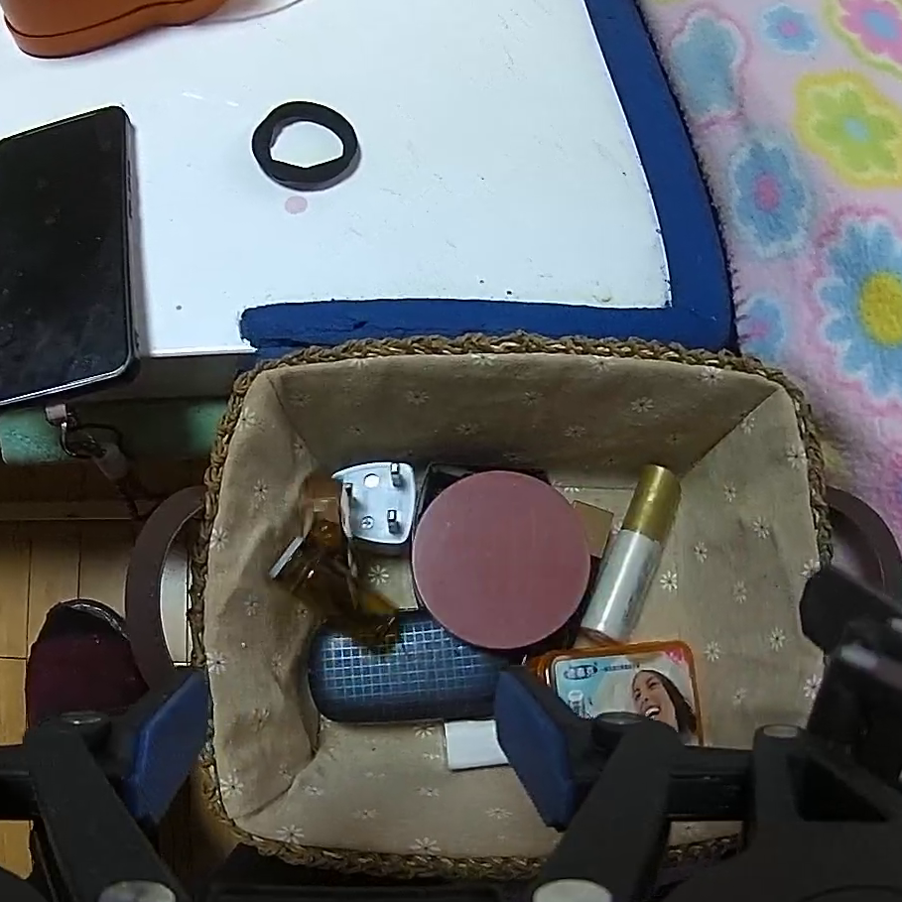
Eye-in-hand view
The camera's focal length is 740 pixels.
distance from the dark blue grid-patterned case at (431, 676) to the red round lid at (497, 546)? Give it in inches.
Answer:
Straight line: 2.4 inches.
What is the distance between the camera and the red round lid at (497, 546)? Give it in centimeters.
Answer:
29.5 centimeters or so.
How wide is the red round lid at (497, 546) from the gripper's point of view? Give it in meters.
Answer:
I'd estimate 0.073 meters.
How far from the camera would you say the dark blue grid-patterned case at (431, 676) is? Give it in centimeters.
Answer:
It's roughly 29.9 centimeters from the lens.
